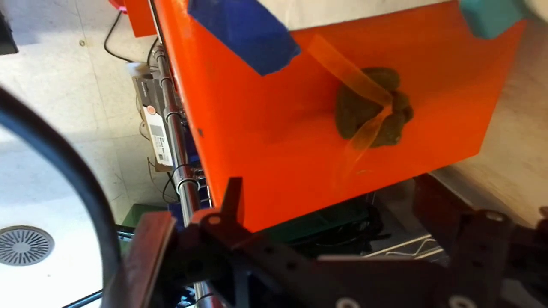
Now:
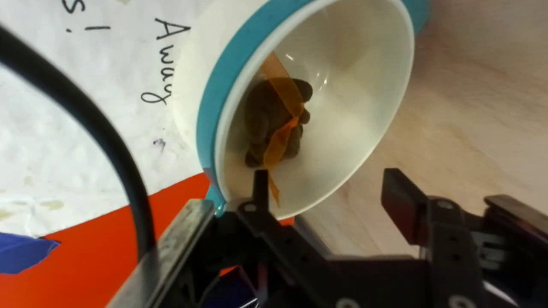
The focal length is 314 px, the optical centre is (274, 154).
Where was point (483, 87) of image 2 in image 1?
out of view
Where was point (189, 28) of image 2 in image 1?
out of view
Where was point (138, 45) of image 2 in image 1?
out of view
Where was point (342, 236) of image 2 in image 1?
[531, 180]
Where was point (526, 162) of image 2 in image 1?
out of view
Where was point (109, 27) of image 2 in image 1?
out of view
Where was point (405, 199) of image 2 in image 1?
on the gripper
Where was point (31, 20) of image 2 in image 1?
out of view
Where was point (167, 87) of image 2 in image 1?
out of view
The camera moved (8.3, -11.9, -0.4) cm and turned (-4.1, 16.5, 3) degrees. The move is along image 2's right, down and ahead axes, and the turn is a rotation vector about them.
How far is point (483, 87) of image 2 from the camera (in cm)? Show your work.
Same point in image 1: out of view, so can't triangulate
Estimated depth ≈ 20.6 cm
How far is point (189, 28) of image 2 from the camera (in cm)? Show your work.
Same point in image 1: out of view, so can't triangulate
Estimated depth ≈ 15.3 cm
